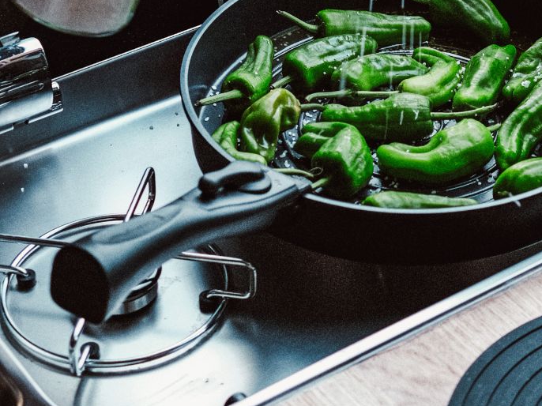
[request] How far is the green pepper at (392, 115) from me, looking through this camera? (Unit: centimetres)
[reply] 86.6 cm or so.
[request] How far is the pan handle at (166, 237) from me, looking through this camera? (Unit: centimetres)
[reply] 70.3 cm or so.
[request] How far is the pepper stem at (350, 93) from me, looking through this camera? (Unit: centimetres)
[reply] 88.6 cm or so.
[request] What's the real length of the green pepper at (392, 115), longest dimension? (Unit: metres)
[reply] Maybe 0.101 m.
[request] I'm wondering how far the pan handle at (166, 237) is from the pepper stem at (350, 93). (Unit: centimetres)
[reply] Roughly 20.5 cm.
